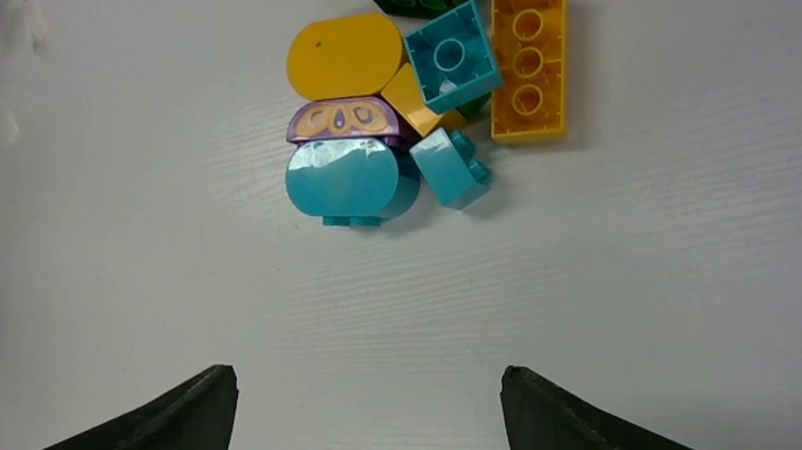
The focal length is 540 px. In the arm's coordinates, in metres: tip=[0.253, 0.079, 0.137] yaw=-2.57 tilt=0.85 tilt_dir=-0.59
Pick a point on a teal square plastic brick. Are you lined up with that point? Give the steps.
Teal square plastic brick: at (450, 56)
Going straight down, the gripper lands at: (481, 319)
Error right in the picture ≈ -0.003 m
Error up in the picture ≈ 0.114 m
Picture right, in the arm's axes = (cos(yaw), sin(yaw)) = (cos(-2.57), sin(-2.57)) = (-0.841, -0.541)
Picture up, in the arm's axes = (-sin(yaw), cos(yaw)) = (0.541, -0.841)
Move = error right × picture right + error up × picture up = -0.003 × (-0.841, -0.541) + 0.114 × (0.541, -0.841) = (0.064, -0.094) m
New position = tip + move = (0.253, 0.079) + (0.064, -0.094) = (0.317, -0.015) m
Distance to move = √(0.064² + (-0.094)²) = 0.114 m
Lined up (within 0.02 m)? 0.114 ≥ 0.02, so no
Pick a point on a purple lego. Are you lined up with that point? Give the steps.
Purple lego: at (363, 115)
Going straight down, the gripper lands at: (481, 319)
Error right in the picture ≈ -0.051 m
Error up in the picture ≈ 0.098 m
Picture right, in the arm's axes = (cos(yaw), sin(yaw)) = (cos(-2.57), sin(-2.57)) = (-0.841, -0.541)
Picture up, in the arm's axes = (-sin(yaw), cos(yaw)) = (0.541, -0.841)
Move = error right × picture right + error up × picture up = -0.051 × (-0.841, -0.541) + 0.098 × (0.541, -0.841) = (0.096, -0.055) m
New position = tip + move = (0.253, 0.079) + (0.096, -0.055) = (0.349, 0.024) m
Distance to move = √(0.096² + (-0.055)²) = 0.111 m
Lined up (within 0.02 m)? 0.111 ≥ 0.02, so no
